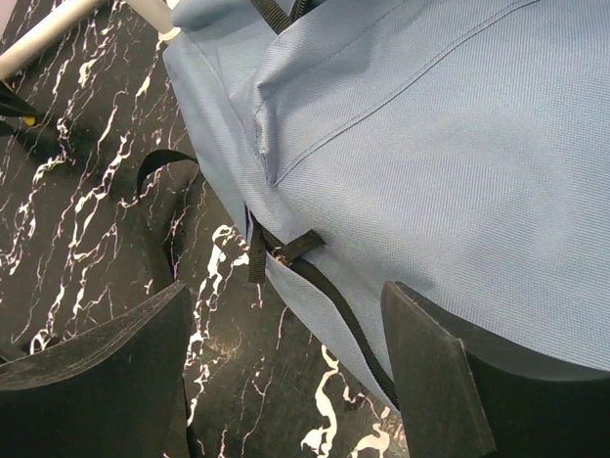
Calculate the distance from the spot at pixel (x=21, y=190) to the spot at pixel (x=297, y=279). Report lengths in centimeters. 50.2
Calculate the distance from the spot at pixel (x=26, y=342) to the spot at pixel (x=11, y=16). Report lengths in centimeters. 55.2
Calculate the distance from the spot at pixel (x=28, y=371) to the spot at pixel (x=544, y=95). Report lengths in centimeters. 21.5
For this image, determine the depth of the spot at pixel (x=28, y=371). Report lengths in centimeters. 6.9
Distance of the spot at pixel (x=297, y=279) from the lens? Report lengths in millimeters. 246
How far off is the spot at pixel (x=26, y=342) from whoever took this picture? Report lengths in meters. 0.485
